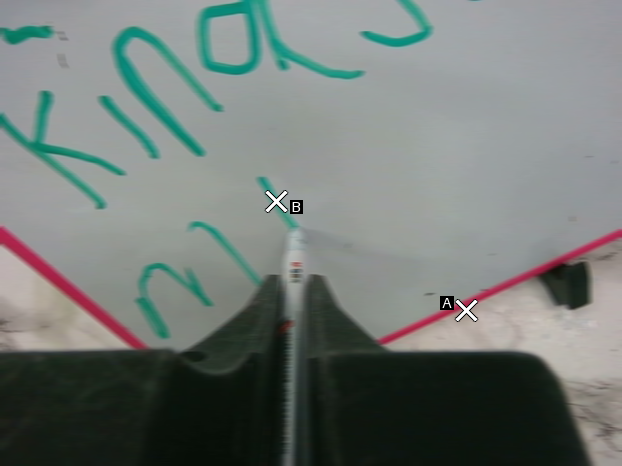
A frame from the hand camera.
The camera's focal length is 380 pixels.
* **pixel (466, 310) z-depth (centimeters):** 26
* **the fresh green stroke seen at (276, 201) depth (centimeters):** 17
